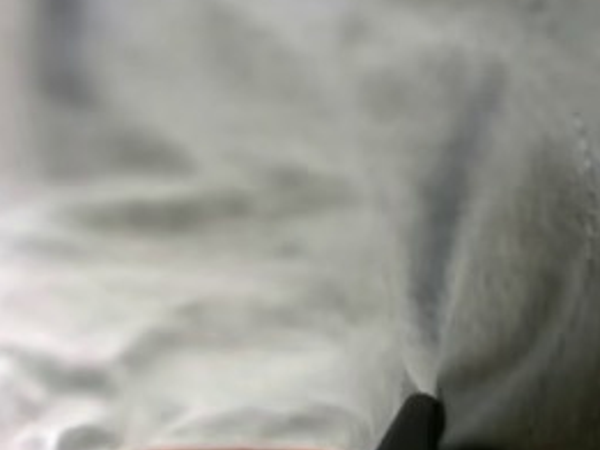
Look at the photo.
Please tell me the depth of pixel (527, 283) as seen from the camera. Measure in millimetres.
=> Estimated at 108 millimetres.
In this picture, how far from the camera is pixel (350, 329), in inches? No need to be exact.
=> The camera is 6 inches from pixel (350, 329).
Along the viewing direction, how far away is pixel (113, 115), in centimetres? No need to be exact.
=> I'd estimate 14 centimetres.
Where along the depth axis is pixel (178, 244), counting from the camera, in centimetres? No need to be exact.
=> 15 centimetres or so.
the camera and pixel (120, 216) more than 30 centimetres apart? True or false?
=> False.
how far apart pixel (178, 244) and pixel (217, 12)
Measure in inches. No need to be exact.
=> Close to 2 inches.
